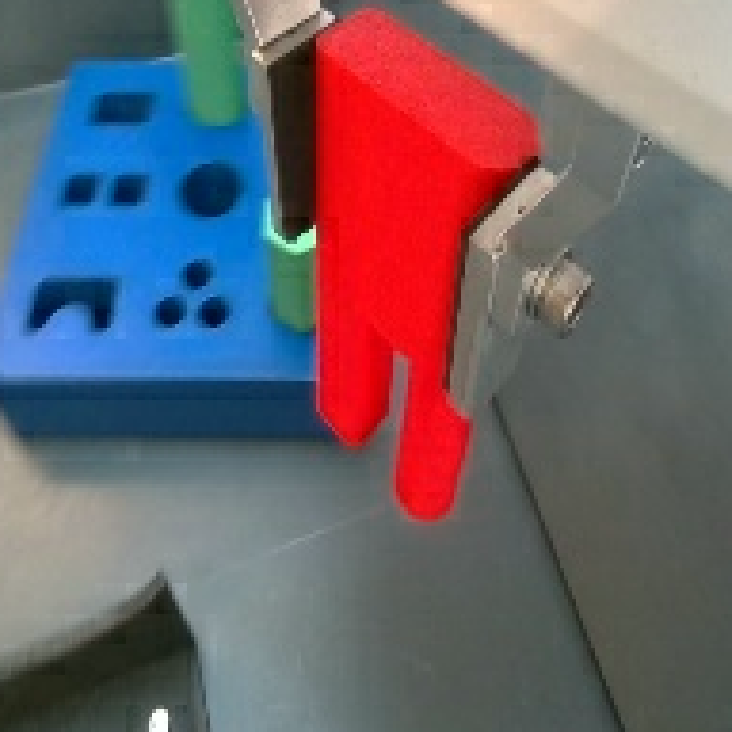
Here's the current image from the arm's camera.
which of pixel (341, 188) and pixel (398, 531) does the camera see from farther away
pixel (398, 531)
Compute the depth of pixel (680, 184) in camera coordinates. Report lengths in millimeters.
329 millimeters
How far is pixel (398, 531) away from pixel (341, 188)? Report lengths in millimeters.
241 millimeters
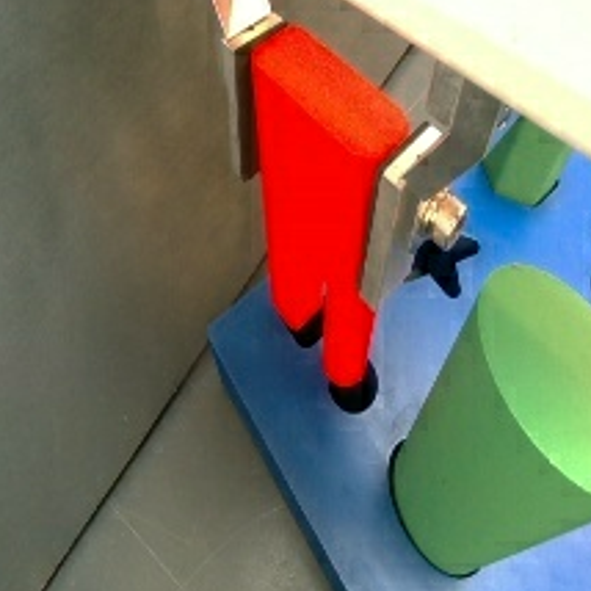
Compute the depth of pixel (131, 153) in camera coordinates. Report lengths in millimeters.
223 millimeters
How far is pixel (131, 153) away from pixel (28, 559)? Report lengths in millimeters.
156 millimeters
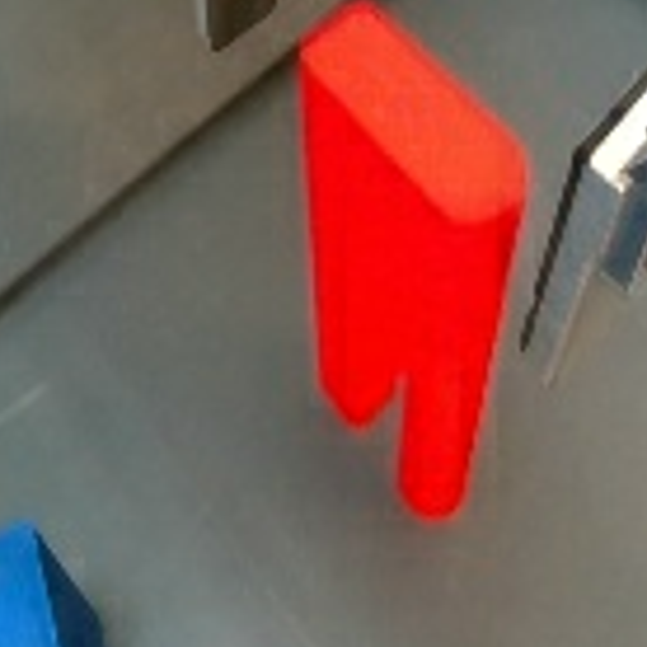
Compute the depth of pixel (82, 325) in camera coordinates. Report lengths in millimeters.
247 millimeters
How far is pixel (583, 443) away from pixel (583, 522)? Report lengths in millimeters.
19 millimeters
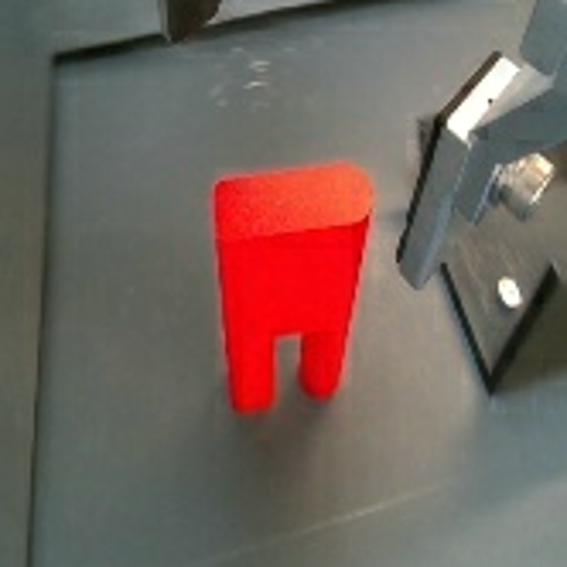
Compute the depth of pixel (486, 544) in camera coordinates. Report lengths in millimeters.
231 millimeters
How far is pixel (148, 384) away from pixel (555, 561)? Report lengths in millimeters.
183 millimeters
